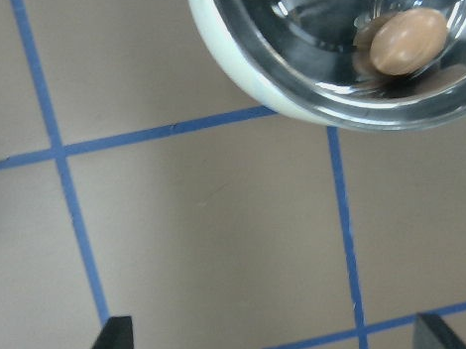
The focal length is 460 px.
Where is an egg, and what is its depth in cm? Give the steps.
Pixel: (413, 36)
Edges: (376, 69), (440, 14)
Span in pixels = sqrt((440 - 376)**2 + (69 - 14)**2) = 84 px
Physical span ~ 6.0 cm
Depth = focal length * physical span / span in pixels = 460 * 6.0 / 84 = 32.9 cm
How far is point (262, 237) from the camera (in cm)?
42.3
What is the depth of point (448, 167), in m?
0.431
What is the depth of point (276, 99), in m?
0.305
